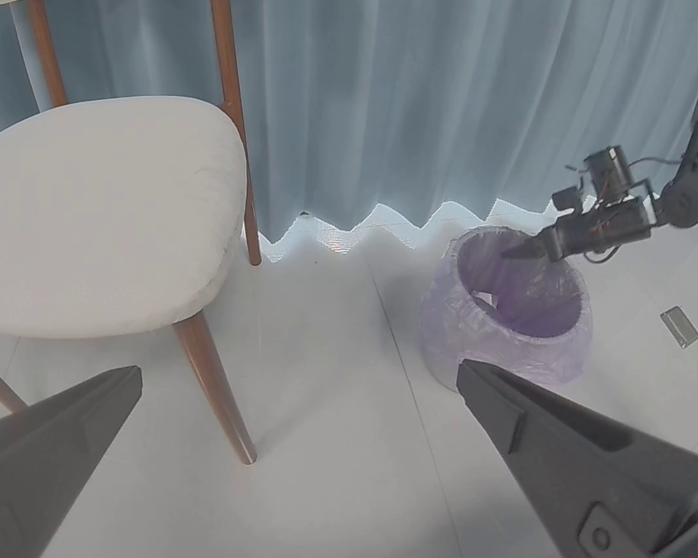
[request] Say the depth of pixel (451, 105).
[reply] 677 millimeters.
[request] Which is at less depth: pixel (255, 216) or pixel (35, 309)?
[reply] Pixel (35, 309).
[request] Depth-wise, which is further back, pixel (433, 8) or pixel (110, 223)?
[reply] Pixel (433, 8).
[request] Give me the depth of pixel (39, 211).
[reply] 208 millimeters.
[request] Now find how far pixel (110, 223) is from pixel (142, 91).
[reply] 428 millimeters.
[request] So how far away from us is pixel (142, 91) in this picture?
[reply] 468 millimeters.
